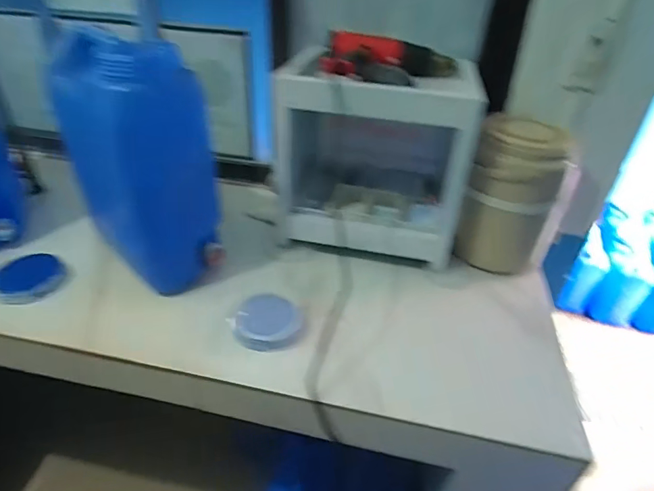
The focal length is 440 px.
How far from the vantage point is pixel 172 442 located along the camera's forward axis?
4.526ft

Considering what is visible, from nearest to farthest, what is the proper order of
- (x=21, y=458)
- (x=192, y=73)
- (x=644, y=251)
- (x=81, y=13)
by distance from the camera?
(x=192, y=73), (x=81, y=13), (x=21, y=458), (x=644, y=251)

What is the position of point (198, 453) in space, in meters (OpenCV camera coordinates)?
(-0.408, 0.658, 1.383)

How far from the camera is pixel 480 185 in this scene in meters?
0.824

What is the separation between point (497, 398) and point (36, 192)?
1135mm

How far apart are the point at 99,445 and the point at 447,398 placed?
111.5cm

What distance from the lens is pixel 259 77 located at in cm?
101.4

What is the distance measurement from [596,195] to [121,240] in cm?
102.6

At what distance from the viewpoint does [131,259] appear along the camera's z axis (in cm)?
79.3

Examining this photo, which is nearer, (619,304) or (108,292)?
(108,292)

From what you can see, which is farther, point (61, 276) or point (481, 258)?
point (481, 258)

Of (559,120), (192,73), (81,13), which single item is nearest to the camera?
(192,73)

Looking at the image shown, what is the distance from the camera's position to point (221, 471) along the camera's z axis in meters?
1.376

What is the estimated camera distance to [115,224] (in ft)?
2.536

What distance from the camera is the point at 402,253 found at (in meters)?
0.919

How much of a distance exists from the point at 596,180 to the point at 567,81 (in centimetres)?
25.9

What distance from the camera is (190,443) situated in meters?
1.385

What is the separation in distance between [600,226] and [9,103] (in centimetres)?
261.4

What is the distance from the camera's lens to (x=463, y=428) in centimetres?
70.8

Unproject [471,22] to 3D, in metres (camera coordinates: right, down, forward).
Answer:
(0.299, -0.462, 0.906)

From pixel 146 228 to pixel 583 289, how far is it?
8.007ft

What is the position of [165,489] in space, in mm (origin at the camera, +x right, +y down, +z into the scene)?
(-495, 750, 1341)

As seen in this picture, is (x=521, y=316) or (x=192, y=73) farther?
(x=521, y=316)
